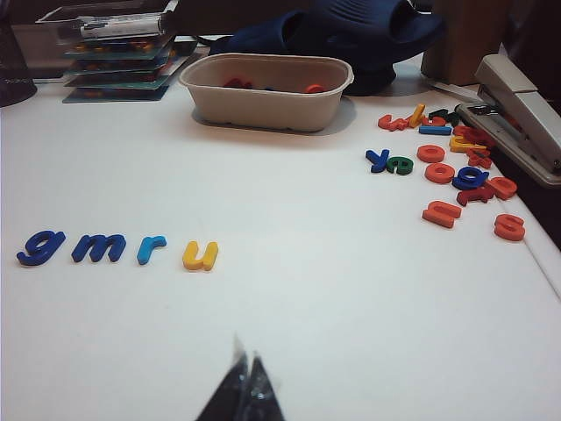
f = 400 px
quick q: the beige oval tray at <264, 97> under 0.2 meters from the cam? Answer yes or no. No
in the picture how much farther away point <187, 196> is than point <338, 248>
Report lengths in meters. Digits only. 0.058
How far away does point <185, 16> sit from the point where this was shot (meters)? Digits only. 0.650
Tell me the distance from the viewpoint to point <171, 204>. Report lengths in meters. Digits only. 0.338
